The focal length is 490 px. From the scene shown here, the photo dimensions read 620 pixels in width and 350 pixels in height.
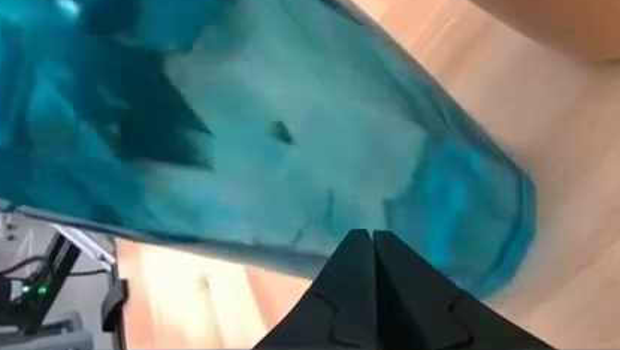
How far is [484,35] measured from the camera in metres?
0.195

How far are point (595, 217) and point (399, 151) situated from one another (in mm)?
68

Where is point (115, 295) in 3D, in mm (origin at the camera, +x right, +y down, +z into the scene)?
(-204, 127, 523)

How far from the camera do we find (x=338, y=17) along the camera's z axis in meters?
0.110

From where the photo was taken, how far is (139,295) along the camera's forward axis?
0.485 m

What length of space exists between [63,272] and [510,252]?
682 mm

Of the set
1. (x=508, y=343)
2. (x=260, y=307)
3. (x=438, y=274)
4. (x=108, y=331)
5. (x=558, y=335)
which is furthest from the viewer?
(x=108, y=331)

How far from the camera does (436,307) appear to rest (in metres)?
0.070

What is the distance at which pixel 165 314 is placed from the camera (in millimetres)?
433

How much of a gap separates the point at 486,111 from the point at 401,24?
74 millimetres

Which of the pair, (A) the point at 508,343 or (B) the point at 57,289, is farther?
(B) the point at 57,289

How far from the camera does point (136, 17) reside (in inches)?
3.34

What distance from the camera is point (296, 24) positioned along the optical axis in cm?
10.2

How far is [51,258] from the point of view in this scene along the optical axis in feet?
2.294

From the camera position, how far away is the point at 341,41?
111mm

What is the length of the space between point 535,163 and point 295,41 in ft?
0.340

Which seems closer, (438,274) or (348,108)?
(438,274)

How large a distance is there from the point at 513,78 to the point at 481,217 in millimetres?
62

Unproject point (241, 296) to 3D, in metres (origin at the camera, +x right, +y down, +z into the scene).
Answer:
(-0.049, 0.087, 0.350)

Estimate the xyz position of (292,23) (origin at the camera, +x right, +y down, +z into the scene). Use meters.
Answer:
(-0.004, -0.032, 0.102)

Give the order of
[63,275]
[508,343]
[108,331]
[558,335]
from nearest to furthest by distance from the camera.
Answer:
[508,343], [558,335], [108,331], [63,275]
